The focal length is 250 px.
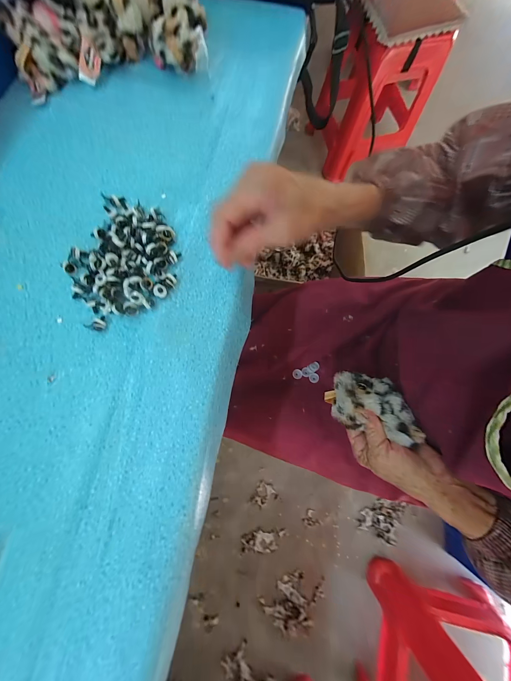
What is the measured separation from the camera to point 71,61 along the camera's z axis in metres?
0.32

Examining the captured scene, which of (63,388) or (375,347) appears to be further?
(375,347)

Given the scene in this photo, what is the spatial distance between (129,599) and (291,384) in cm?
31.0

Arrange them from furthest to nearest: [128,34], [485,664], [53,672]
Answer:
[485,664], [128,34], [53,672]

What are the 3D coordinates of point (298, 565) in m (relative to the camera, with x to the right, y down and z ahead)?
(0.155, 0.805, 0.904)

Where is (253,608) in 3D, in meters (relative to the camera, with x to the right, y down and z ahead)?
(-0.005, 0.935, 0.885)

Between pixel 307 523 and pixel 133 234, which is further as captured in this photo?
pixel 307 523

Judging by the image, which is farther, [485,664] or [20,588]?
[485,664]

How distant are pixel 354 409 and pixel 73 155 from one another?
0.48 m

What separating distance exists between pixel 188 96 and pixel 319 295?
343 millimetres

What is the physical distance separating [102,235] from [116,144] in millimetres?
139

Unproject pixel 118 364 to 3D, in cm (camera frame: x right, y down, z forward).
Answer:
(-14.2, 2.5, 25.9)

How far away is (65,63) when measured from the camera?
12.50 inches

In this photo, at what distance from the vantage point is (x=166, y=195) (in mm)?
298

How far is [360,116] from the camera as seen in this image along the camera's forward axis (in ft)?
3.31

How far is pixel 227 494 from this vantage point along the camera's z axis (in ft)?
3.02

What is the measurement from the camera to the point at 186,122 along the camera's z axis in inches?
12.73

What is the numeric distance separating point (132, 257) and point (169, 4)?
0.33 m

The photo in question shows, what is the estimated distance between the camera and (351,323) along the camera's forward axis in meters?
0.41

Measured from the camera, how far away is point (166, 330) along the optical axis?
0.26 metres

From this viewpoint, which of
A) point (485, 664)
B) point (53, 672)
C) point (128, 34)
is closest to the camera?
point (53, 672)

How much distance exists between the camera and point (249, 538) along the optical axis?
35.43 inches

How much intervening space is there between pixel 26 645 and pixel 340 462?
0.37 metres
